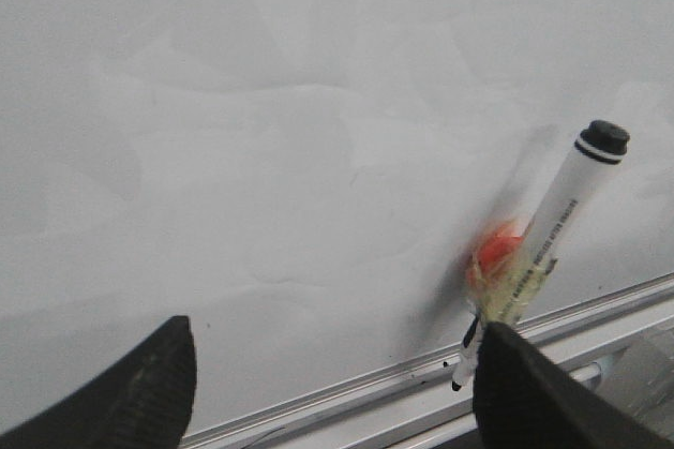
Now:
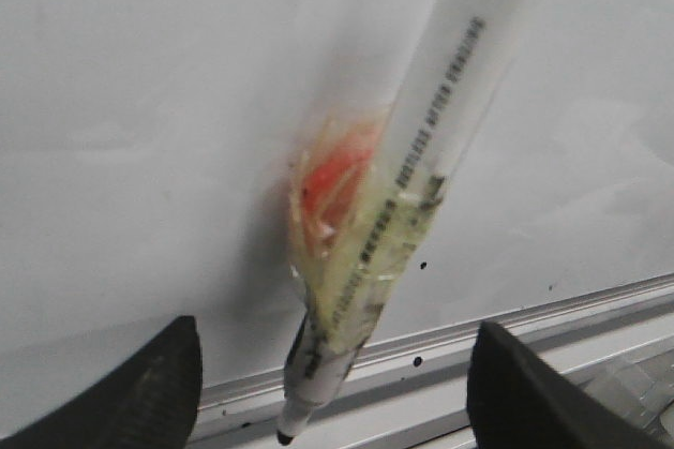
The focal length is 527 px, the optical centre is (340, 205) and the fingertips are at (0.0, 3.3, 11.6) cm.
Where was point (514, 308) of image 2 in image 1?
[577, 302]
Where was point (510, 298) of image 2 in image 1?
[574, 296]
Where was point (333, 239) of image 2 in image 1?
[498, 286]
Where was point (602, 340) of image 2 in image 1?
[638, 316]
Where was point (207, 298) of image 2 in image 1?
[417, 312]
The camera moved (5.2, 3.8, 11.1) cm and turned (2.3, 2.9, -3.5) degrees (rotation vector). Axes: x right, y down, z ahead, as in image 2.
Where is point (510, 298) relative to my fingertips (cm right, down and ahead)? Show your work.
Same point in image 1: (574, 296)
Lens distortion: small
Corrected for the turn = (574, 296) rotated by (-2.3, -2.9, 3.5) degrees = (538, 329)
Parallax in y = 329 − 298 = 31 px
Pixels from centre = 329 − 205 = 124 px
Depth = (focal length × move down − pixels from centre × move ahead) ÷ parallax = (527 × 3.8 − 124 × 11.1) ÷ 31 = (2002.6 − 1376.4) ÷ 31 = 626.2 ÷ 31 = 20.2 cm
Right of the camera = (x − centre x) × depth ÷ focal length = (510 − 340) × 20.2 ÷ 527 = 6.5 cm
Down from the camera = (y − centre y) × depth ÷ focal length = (298 − 205) × 20.2 ÷ 527 = 3.6 cm
Offset = (right, down, depth) − fingertips = (6.5, 3.6, 20.2) − (0.0, 3.3, 11.6) = (6.5, 0.3, 8.6) cm
Between the fingers? no
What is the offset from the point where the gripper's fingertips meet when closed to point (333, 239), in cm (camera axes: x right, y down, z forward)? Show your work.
Same point in image 1: (498, 286)
Lens distortion: small
Corrected for the turn = (498, 286) rotated by (-2.3, -2.9, 3.5) degrees = (465, 315)
Parallax in x = 465 − 333 = 132 px
Pixels from centre = 465 − 340 = 125 px
Depth = (focal length × move right − pixels from centre × move ahead) ÷ parallax = (527 × 5.2 − 125 × 11.1) ÷ 132 = (2740.4 − 1387.5) ÷ 132 = 1352.9 ÷ 132 = 10.2 cm
Right of the camera = (x − centre x) × depth ÷ focal length = (333 − 340) × 10.2 ÷ 527 = -0.1 cm
Down from the camera = (y − centre y) × depth ÷ focal length = (239 − 205) × 10.2 ÷ 527 = 0.7 cm
Offset = (right, down, depth) − fingertips = (-0.1, 0.7, 10.2) − (0.0, 3.3, 11.6) = (-0.1, -2.6, -1.4) cm
Between the fingers? no
